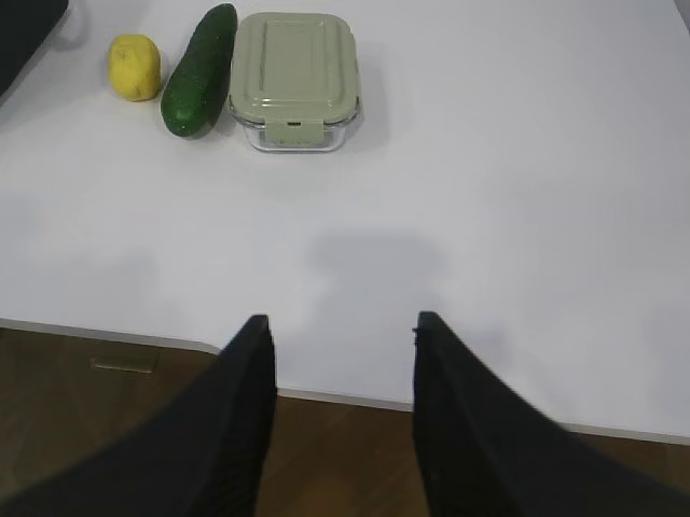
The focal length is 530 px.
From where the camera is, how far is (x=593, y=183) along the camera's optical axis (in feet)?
1.46

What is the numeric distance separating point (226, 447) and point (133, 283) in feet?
1.06

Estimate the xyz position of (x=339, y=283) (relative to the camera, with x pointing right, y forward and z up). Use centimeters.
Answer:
(-0.6, 38.0, -3.2)

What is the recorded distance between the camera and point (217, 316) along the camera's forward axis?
361 mm

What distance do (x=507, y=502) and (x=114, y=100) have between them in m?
0.50

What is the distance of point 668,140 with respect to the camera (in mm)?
478

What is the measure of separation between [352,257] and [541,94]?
0.26m

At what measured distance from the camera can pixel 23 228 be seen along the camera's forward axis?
0.40 meters

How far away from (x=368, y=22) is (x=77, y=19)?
0.988ft

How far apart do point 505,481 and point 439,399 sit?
0.04 m

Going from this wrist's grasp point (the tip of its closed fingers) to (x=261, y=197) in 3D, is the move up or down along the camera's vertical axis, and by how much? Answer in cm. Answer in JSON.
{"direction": "up", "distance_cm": 5.9}

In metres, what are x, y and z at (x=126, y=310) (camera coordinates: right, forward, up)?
(-0.150, 0.361, -0.049)

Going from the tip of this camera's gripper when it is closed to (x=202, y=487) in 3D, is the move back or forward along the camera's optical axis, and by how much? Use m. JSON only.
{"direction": "back", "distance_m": 0.057}

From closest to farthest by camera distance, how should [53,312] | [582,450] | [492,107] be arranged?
[582,450], [53,312], [492,107]

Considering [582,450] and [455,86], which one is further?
[455,86]

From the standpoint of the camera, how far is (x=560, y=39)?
56.2cm

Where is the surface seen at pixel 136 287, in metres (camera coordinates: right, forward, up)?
(-0.148, 0.372, -0.034)

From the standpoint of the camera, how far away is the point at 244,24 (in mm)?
465

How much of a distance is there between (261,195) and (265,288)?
8.6cm

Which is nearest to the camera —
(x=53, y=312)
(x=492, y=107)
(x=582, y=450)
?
(x=582, y=450)

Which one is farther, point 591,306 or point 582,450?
point 591,306

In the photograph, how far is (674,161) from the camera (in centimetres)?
46.4

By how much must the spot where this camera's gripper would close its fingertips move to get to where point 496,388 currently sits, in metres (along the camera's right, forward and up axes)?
(0.026, -0.034, 0.001)

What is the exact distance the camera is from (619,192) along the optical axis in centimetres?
44.0

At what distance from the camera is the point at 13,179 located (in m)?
0.42

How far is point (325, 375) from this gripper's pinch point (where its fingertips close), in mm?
228

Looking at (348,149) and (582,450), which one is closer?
(582,450)
